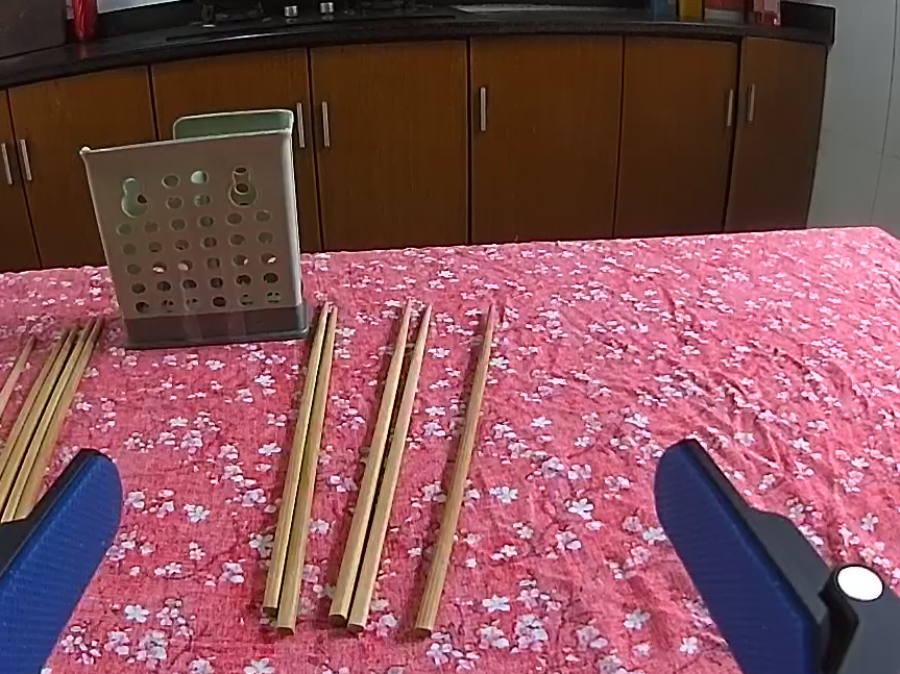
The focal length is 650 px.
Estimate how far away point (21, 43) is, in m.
1.732
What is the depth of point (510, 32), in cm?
146.7
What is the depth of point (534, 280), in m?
0.502
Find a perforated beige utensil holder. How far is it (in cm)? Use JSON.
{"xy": [196, 213], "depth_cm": 38.6}
